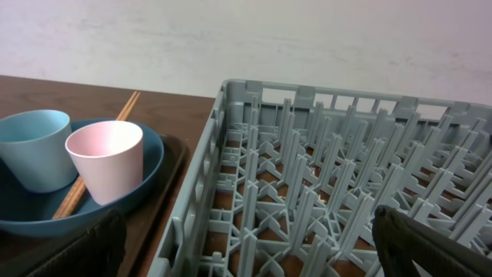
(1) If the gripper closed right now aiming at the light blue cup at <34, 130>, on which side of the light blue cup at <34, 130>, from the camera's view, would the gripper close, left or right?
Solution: Right.
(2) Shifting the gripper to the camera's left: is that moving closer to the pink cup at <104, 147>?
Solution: Yes.
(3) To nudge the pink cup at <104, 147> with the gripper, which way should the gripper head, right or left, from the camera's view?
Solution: Left.
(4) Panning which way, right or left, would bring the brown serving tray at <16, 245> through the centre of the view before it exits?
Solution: Left.
